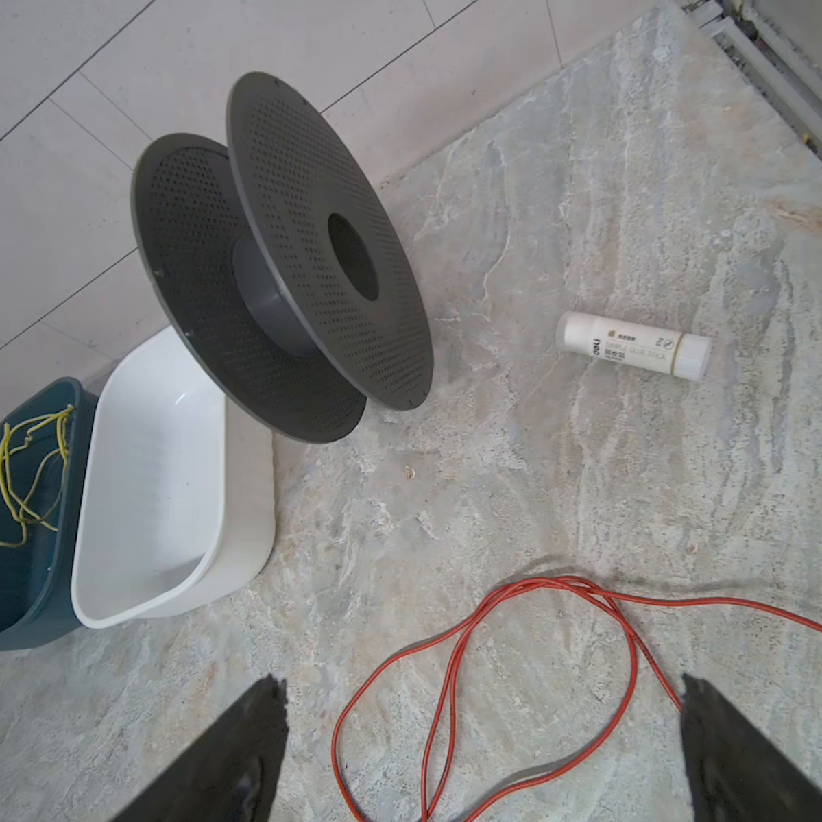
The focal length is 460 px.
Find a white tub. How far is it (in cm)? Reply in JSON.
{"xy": [176, 521], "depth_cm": 44.0}
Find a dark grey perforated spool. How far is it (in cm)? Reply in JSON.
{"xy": [318, 218], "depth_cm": 24.5}
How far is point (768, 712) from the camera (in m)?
0.227
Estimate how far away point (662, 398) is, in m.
0.297
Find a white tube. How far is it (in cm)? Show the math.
Position in the image: (661, 349)
Opposite edges: (558, 325), (707, 360)
Span in pixels = sqrt((707 - 558)^2 + (360 - 325)^2) = 153 px
Actual span ≈ 9.6 cm
Distance from the camera = focal length * actual span / span in pixels = 460 * 9.6 / 153 = 28.9 cm
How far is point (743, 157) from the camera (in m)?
0.329
